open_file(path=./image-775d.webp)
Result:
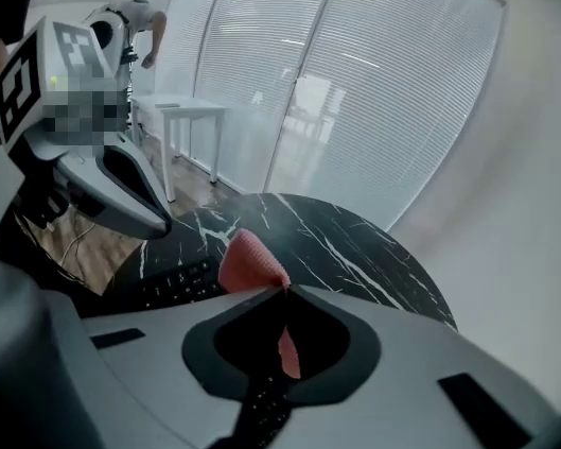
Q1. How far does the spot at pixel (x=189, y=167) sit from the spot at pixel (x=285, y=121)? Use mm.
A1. 1281

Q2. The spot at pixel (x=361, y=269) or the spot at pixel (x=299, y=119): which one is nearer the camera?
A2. spot at pixel (x=361, y=269)

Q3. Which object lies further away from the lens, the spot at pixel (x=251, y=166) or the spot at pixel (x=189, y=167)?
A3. spot at pixel (x=189, y=167)

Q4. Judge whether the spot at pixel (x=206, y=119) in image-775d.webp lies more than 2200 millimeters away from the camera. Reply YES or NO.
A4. NO

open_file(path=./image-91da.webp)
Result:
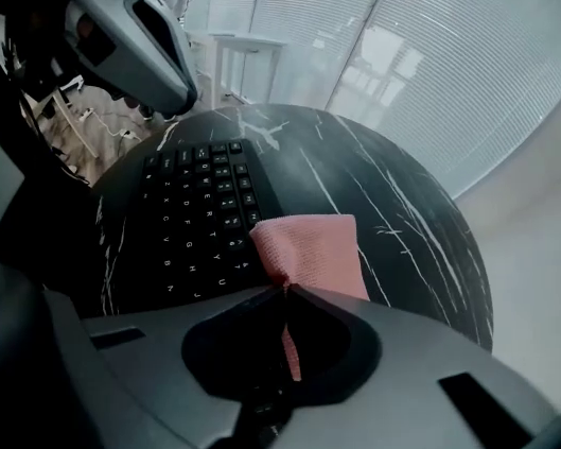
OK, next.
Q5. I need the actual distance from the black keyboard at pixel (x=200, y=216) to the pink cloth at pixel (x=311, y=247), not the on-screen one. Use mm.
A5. 97

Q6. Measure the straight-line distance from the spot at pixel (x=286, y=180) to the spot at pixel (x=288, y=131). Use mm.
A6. 118

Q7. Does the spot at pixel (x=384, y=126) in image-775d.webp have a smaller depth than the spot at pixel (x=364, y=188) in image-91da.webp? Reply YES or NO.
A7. NO

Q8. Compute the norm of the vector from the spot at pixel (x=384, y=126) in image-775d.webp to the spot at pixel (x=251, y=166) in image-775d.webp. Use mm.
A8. 1082

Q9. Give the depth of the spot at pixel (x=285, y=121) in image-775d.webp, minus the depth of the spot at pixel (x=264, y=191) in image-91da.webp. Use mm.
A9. 864

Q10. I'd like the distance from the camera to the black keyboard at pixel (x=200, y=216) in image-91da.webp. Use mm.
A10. 131

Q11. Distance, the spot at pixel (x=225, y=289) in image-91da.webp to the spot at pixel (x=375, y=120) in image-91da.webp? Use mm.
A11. 1165

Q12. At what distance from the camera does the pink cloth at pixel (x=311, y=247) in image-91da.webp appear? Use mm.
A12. 132

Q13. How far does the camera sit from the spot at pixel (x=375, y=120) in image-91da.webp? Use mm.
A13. 788

